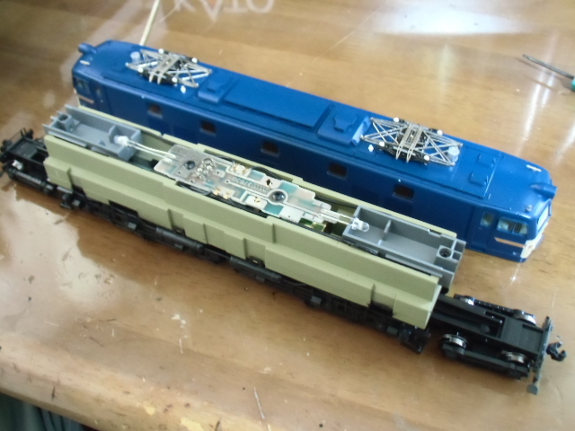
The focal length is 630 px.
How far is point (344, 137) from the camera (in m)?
0.272
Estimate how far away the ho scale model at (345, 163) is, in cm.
28.9
